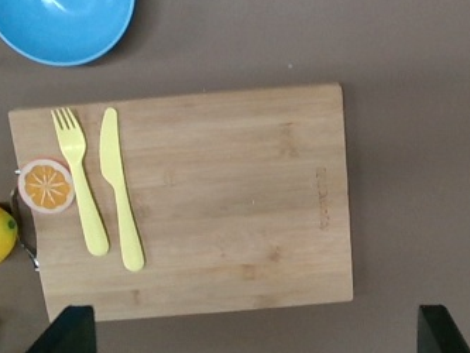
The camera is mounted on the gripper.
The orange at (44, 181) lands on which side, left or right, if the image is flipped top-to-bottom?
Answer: left
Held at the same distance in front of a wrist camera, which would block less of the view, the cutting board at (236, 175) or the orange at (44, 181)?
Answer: the orange
